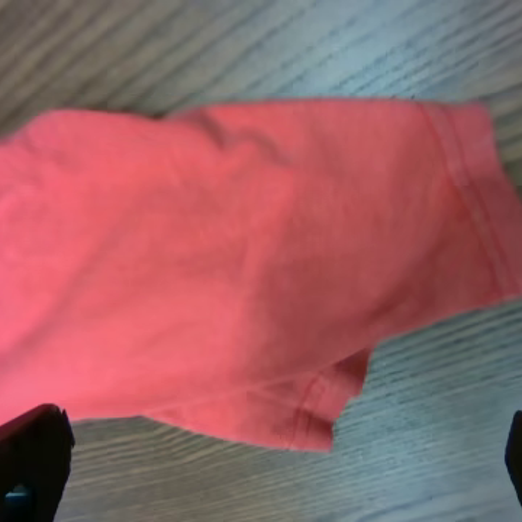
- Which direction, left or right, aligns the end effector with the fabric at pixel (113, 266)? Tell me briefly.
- Should be left.
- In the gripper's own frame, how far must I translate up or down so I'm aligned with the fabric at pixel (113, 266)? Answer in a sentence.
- Move the gripper 0.03 metres down.
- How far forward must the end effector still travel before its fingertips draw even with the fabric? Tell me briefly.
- 0.13 metres or so.
